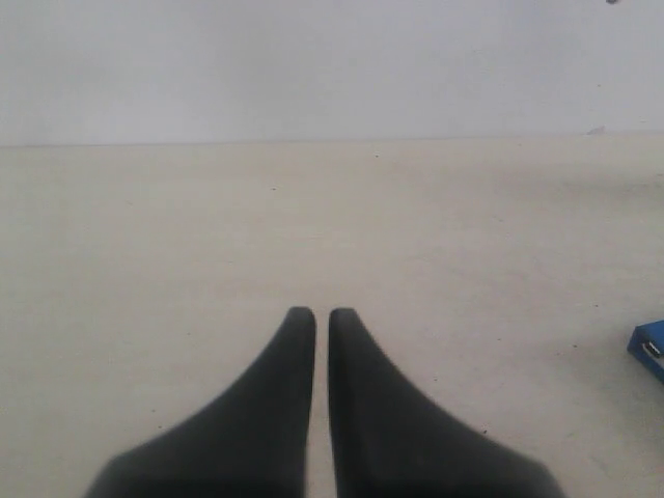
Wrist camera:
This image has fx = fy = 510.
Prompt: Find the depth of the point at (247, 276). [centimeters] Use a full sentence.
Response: The camera is separated from the point at (247, 276) by 43 cm.

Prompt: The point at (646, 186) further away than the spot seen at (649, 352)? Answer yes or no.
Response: Yes

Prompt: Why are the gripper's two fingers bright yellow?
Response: They're not yellow; they're dark grey or black.

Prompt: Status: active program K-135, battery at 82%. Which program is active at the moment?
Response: The active program is K-135.

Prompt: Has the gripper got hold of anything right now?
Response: No, the gripper isn't holding anything.

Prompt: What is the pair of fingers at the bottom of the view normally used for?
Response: Gripping and picking up objects.

